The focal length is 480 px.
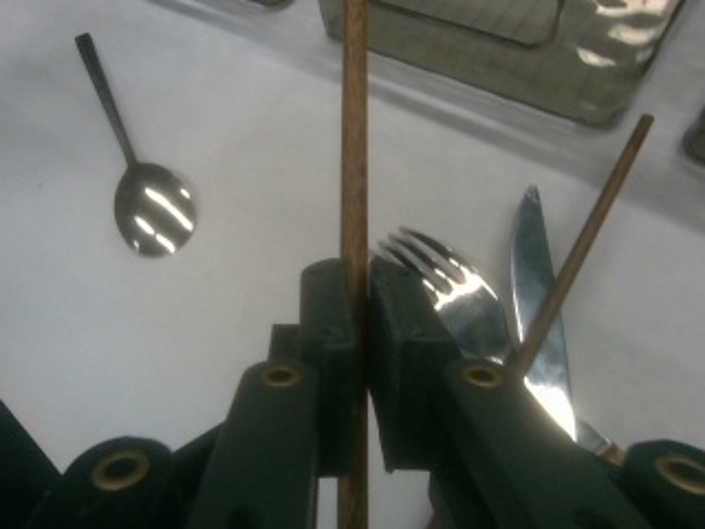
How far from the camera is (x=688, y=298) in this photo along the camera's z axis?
174 mm

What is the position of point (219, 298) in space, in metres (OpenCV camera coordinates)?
(-0.057, 0.014, 0.199)

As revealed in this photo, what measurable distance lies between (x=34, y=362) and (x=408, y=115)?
20.2cm

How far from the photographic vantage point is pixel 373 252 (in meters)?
0.198

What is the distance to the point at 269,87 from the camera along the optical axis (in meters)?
0.247

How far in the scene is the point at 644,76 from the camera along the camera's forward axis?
0.645ft

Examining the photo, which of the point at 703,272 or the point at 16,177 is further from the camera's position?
the point at 16,177

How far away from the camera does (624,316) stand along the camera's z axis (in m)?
0.175

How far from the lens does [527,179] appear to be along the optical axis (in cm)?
20.2

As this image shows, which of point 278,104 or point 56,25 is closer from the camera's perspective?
point 278,104

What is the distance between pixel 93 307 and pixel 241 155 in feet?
0.323

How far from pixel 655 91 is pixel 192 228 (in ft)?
0.682

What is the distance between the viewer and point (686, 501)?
5.2cm

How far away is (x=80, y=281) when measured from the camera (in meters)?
0.213

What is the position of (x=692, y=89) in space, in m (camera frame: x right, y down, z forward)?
(0.140, -0.072, 0.209)

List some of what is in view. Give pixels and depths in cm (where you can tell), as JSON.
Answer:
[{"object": "fork", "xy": [441, 292]}, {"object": "brown wooden chopstick", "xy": [353, 133]}, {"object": "knife", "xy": [536, 258], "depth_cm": 17.6}]

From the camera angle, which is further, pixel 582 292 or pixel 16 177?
pixel 16 177

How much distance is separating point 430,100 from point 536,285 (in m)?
0.104
